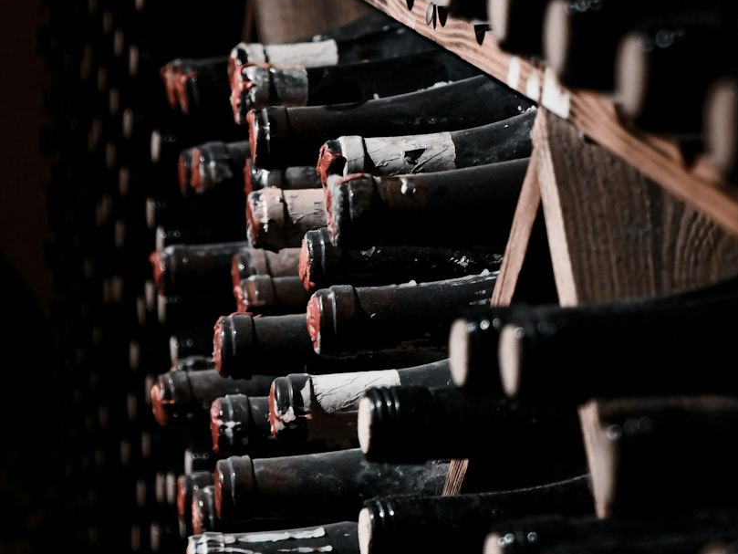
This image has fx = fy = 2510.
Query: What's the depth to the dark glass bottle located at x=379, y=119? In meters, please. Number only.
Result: 1.292
